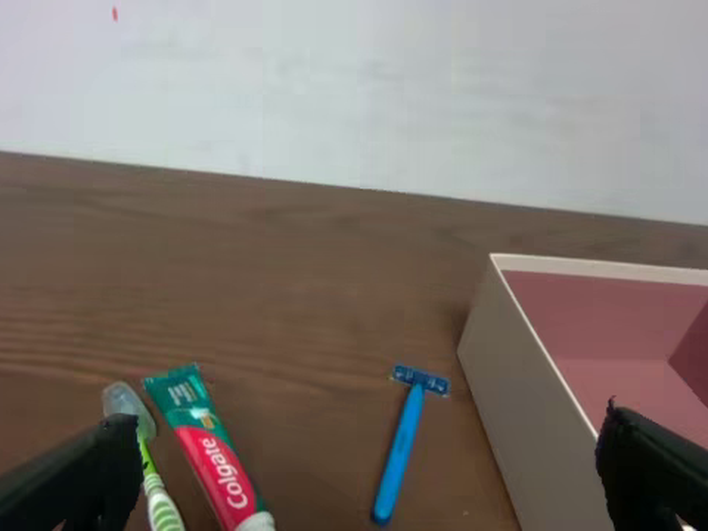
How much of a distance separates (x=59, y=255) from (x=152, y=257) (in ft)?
0.242

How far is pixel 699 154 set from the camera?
2.030 feet

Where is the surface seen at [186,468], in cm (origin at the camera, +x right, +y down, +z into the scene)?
(-9.0, 11.0, 25.9)

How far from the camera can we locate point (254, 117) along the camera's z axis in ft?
1.836

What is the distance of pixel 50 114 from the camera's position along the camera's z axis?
1.789ft

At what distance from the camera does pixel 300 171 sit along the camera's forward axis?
0.600 metres

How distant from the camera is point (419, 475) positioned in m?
0.275

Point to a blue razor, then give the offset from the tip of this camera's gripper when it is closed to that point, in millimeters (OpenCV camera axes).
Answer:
(404, 434), offset (30, 66, 189)

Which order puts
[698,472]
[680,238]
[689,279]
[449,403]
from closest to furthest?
[698,472] < [449,403] < [689,279] < [680,238]

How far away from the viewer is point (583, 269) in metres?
0.339

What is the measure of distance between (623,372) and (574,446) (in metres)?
0.204

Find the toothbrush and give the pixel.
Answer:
[145,434]

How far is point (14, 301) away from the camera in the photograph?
0.351 m

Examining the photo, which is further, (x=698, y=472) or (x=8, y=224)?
(x=8, y=224)

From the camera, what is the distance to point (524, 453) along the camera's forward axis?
25.2 centimetres

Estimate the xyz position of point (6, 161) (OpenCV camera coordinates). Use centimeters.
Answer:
(-39.1, -11.7, 54.1)

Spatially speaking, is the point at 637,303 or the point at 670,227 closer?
the point at 637,303

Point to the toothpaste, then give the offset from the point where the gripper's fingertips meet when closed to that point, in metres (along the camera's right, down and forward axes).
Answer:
(213, 465), offset (-0.072, 0.067, 0.147)

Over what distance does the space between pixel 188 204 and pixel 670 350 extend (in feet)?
1.555

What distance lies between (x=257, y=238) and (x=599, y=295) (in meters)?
0.308
